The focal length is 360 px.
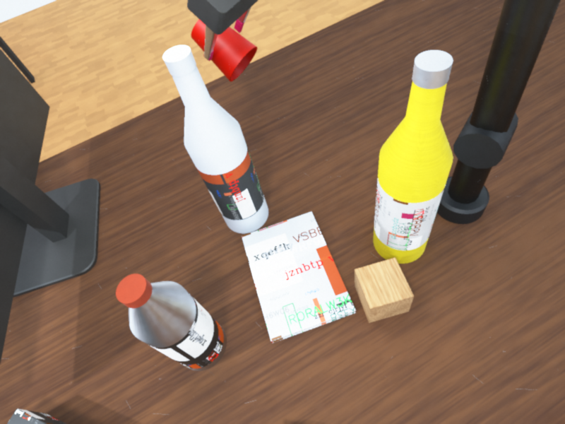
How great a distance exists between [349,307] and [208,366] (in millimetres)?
204

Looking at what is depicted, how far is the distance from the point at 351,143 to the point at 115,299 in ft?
1.594

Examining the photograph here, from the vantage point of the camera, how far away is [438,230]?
54.5cm

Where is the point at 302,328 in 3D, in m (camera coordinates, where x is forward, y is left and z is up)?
(0.484, -0.027, -0.157)

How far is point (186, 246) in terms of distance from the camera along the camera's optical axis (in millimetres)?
605

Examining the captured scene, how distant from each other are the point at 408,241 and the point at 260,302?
0.221 metres

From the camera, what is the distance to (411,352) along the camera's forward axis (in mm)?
455

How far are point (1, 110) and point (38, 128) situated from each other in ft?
0.313

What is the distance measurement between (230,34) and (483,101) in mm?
383

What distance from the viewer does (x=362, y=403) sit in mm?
432

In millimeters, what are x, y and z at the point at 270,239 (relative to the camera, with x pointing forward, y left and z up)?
(573, 20, -43)

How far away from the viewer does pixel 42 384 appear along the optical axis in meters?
0.511

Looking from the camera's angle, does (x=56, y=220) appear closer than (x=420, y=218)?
No

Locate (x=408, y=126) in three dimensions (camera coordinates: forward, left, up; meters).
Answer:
(0.352, -0.123, 0.084)

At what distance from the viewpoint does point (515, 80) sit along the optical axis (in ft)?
1.172

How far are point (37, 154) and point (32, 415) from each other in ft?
1.510

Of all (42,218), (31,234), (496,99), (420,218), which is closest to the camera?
(496,99)

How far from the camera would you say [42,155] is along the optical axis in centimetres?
221.4

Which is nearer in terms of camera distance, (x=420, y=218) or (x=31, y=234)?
(x=420, y=218)

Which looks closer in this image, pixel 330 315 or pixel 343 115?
pixel 330 315

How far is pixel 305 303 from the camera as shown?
50.3cm

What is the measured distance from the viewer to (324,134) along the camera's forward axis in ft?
2.297

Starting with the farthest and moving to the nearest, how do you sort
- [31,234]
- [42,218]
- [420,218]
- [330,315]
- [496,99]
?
[31,234] → [42,218] → [330,315] → [420,218] → [496,99]
